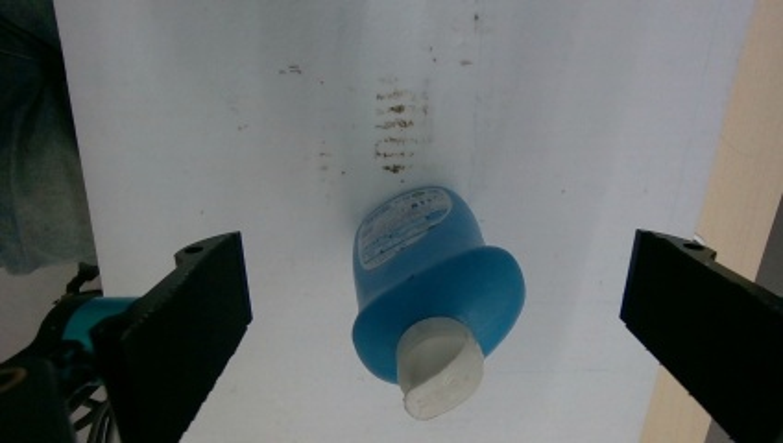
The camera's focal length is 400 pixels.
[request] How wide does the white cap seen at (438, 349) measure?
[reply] 31 millimetres
